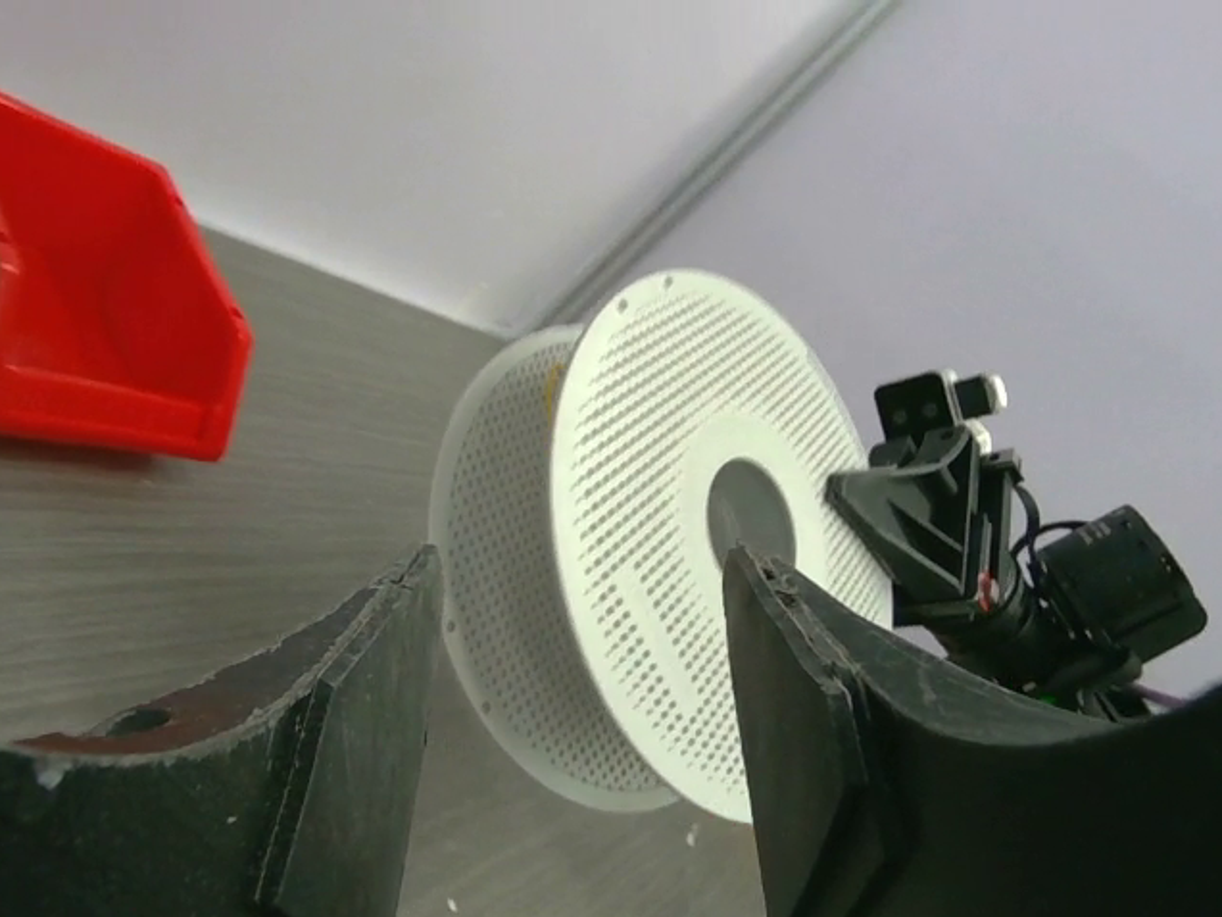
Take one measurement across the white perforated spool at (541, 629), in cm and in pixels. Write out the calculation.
Actual size ≈ 14.3 cm
Edges: (488, 365), (576, 801)
Size in pixels = √((576 - 488)² + (801 - 365)²) = 445 px
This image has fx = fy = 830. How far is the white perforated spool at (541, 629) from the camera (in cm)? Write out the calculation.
Distance from the camera = focal length · actual size / size in pixels = 830 · 14.3 / 445 = 26.7 cm
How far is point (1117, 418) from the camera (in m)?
0.768
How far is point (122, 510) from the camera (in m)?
0.391
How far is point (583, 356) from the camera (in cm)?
25.6
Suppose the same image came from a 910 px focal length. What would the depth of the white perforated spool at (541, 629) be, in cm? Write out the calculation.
Distance from the camera = focal length · actual size / size in pixels = 910 · 14.3 / 445 = 29.2 cm
